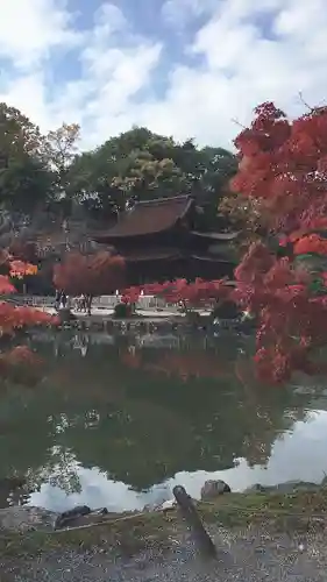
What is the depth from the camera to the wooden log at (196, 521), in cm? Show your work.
Edge pixels: (175, 485), (211, 556)
Physical size across the view ≈ 43.7 cm
Size in the image = √((211 − 175)² + (556 − 485)²) = 80 px
Focal length ≈ 600 px
Distance = focal length × physical size / size in the image = 600 × 43.7 / 80 = 327.8 cm
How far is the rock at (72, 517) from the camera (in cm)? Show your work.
Edge pixels: (54, 526), (90, 508)
Physical size across the view ≈ 29.8 cm
Size in the image = √((90 − 54)² + (526 − 508)²) = 40 px
Distance = focal length × physical size / size in the image = 600 × 29.8 / 40 = 447.0 cm
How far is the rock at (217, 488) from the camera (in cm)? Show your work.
Edge pixels: (200, 495), (230, 487)
Physical size across the view ≈ 26.0 cm
Size in the image = √((230 − 200)² + (495 − 487)²) = 31 px
Distance = focal length × physical size / size in the image = 600 × 26.0 / 31 = 503.2 cm
